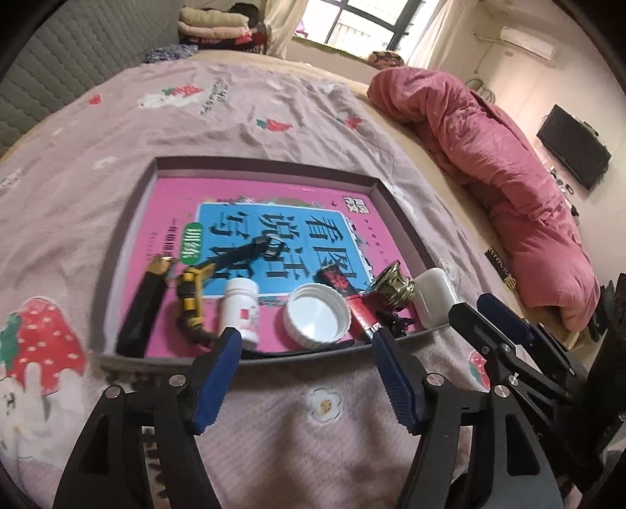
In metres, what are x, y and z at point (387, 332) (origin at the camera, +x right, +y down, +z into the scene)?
(0.037, 0.030, 0.108)

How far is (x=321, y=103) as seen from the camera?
0.564 metres

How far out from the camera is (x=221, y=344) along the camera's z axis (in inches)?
3.74

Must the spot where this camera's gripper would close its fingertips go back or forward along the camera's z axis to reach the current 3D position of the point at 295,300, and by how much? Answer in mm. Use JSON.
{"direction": "forward", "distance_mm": 55}

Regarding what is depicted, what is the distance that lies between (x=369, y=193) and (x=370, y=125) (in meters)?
0.300

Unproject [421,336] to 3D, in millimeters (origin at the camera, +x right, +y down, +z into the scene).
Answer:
(110, 66, 212)

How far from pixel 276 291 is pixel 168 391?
134 millimetres

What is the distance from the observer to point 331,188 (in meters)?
0.314

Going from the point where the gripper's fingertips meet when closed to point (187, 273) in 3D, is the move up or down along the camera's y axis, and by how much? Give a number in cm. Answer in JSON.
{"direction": "up", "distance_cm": 3.1}

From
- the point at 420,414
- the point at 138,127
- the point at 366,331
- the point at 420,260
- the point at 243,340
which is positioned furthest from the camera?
the point at 138,127

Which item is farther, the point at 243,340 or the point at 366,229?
the point at 366,229

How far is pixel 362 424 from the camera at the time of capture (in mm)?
159

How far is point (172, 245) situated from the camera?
190 mm

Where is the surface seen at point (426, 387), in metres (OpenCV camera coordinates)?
(0.042, 0.042, 0.071)

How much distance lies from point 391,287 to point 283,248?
0.104m

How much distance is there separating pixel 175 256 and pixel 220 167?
12.8cm

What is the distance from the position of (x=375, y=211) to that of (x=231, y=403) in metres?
0.281

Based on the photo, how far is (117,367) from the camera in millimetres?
110

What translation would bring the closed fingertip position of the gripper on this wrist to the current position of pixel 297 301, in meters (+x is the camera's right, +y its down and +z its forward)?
(-0.008, -0.009, 0.055)

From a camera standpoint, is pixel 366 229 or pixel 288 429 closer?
pixel 288 429

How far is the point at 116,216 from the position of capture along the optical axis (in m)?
0.186

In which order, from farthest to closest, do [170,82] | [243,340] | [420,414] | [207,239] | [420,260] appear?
1. [170,82]
2. [420,260]
3. [207,239]
4. [243,340]
5. [420,414]

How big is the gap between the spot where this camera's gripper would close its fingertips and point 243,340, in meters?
0.041

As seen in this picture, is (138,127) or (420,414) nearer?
(420,414)

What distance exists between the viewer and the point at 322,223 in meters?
0.265

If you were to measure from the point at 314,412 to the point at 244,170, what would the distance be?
0.262 meters

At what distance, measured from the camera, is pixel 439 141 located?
64.9cm
